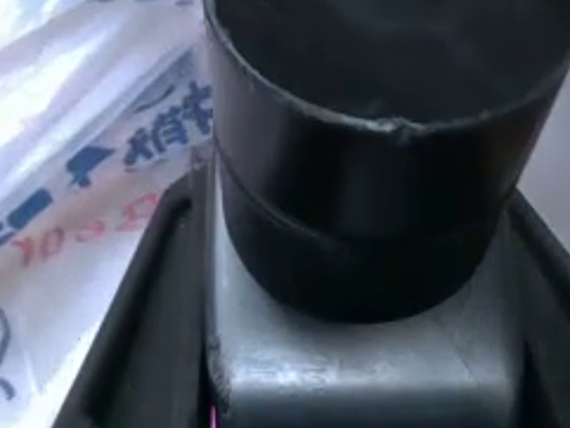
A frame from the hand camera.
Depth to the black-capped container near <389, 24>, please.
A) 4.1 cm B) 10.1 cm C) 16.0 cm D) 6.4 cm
D

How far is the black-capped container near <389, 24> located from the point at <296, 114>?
1.1 cm

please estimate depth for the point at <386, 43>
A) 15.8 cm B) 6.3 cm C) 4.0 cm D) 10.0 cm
B

